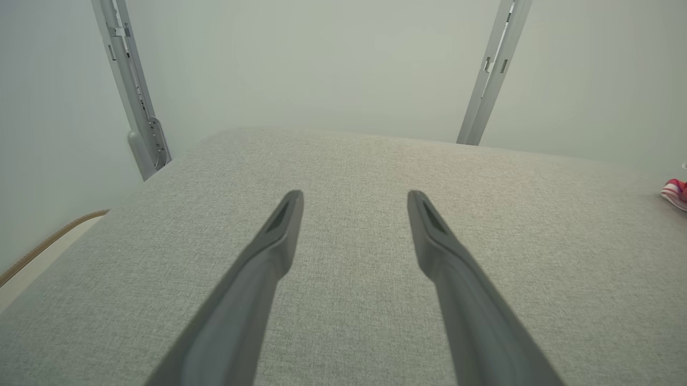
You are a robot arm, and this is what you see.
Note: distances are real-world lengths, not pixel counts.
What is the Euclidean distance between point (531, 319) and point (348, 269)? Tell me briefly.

Around 15.8 cm.

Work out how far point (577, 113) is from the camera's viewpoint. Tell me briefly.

Maybe 74.2 cm.

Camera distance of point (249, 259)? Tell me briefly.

7.3 cm from the camera.

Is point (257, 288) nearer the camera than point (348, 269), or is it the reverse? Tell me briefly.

Point (257, 288), it seems.

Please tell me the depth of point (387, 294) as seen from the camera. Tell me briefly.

22.1 cm from the camera.

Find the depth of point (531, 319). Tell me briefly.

Maybe 21.0 cm.

